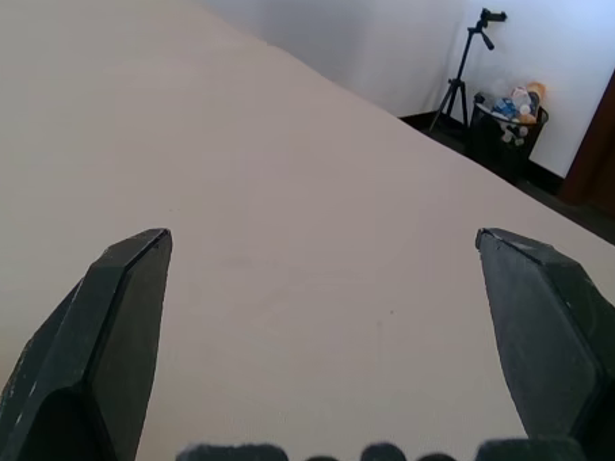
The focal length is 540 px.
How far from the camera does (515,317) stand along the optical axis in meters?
0.11

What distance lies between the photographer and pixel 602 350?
0.08m

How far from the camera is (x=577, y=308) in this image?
0.09 metres

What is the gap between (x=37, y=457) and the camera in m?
0.07

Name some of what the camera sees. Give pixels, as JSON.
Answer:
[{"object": "dark basket", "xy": [503, 137]}, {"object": "tripod", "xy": [463, 67]}]

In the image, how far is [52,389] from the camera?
0.224 ft

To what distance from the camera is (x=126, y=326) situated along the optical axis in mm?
87

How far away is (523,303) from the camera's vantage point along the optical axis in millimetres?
103

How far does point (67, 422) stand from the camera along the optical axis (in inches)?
2.78
